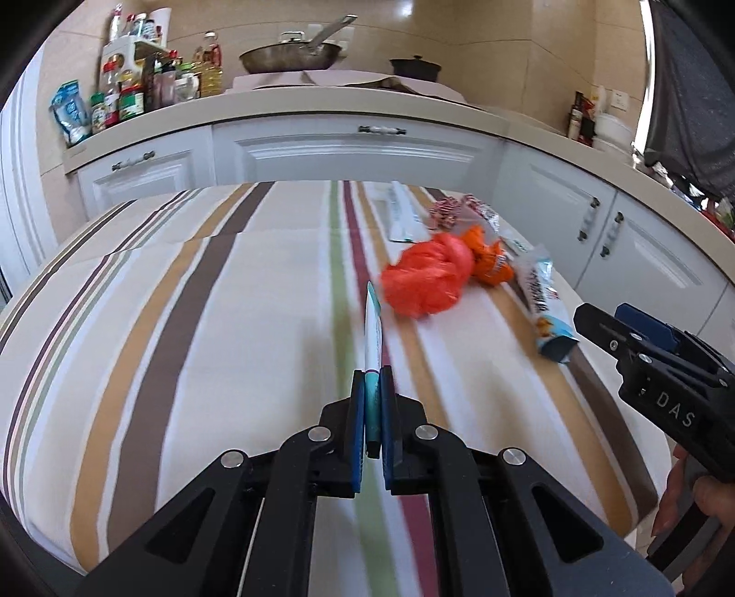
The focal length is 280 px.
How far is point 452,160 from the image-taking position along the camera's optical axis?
68.8cm

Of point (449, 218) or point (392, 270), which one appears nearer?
point (392, 270)

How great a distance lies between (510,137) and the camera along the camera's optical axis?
648 mm

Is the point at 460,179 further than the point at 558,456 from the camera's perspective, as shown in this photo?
Yes

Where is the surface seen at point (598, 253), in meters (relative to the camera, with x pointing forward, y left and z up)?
(0.506, -0.545, 0.132)

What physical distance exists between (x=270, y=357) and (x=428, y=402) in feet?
0.304

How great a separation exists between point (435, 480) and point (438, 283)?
13.3 cm

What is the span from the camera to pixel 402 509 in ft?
0.320

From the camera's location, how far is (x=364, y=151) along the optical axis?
0.607 meters

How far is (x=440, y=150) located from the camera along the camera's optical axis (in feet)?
2.168

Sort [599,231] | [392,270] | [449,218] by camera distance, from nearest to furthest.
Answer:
[392,270], [449,218], [599,231]

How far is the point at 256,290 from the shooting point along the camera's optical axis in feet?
0.654

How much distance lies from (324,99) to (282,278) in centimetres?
50.1

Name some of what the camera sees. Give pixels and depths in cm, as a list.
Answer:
- flat sachet [373,335]: 13.2 cm
- striped table [193,322]: 16.9 cm

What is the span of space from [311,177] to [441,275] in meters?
0.557

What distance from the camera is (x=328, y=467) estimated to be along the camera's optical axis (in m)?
0.064

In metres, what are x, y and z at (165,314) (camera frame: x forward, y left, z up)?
(0.170, 0.154, -0.004)

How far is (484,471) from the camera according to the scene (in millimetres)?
61
